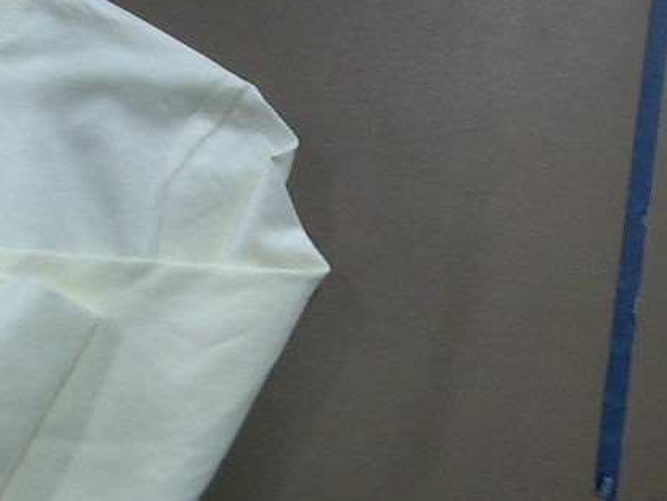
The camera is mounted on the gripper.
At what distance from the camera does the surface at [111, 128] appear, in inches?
13 inches
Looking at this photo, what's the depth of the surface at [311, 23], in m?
0.33 meters
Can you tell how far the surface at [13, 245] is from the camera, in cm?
31 centimeters
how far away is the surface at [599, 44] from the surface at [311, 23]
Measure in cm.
13 centimeters
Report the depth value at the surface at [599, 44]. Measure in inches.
13 inches
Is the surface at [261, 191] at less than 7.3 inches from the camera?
No
